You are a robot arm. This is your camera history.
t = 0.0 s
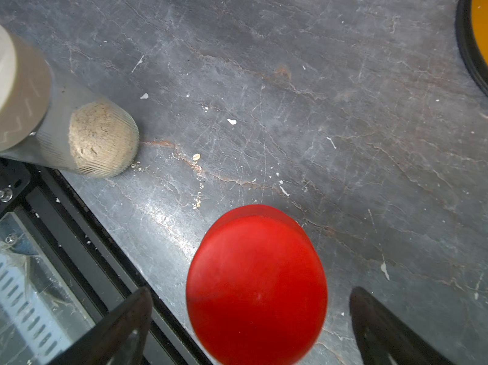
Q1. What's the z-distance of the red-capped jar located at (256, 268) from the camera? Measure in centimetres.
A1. 8.3

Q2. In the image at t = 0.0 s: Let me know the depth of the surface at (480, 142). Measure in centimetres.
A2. 20.7

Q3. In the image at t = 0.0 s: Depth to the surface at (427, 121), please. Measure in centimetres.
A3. 21.6

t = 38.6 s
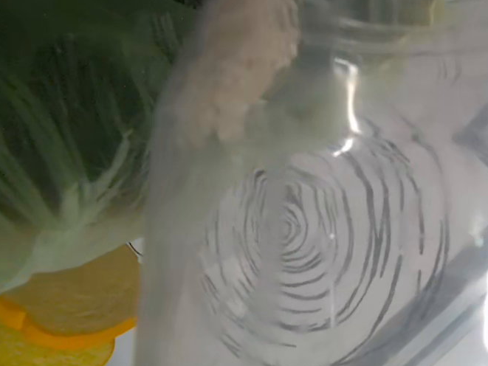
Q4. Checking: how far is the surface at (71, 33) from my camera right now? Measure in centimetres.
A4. 15.6

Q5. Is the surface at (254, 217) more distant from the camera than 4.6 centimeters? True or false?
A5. True

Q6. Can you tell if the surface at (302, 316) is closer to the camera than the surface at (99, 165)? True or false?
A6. True

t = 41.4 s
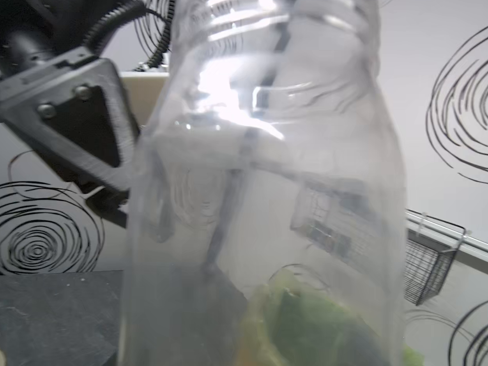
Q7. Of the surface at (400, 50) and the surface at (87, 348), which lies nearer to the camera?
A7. surface at (87, 348)

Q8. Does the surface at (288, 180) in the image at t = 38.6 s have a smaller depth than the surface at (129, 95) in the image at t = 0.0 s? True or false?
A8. True

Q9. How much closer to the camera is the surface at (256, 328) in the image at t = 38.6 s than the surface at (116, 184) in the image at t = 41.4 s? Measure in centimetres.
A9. 7.7

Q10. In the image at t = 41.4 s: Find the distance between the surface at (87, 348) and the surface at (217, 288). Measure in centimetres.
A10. 57.9

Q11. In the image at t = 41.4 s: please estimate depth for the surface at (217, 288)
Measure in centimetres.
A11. 6.1

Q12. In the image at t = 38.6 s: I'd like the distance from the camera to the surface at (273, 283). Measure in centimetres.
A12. 7.2

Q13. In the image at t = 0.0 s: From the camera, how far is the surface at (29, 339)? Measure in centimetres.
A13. 23.3

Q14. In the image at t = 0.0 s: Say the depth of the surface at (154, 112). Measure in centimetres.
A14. 25.7

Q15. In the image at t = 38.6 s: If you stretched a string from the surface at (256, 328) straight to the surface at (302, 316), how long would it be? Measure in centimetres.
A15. 0.6

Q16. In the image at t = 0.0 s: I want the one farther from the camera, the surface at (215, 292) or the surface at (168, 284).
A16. surface at (168, 284)

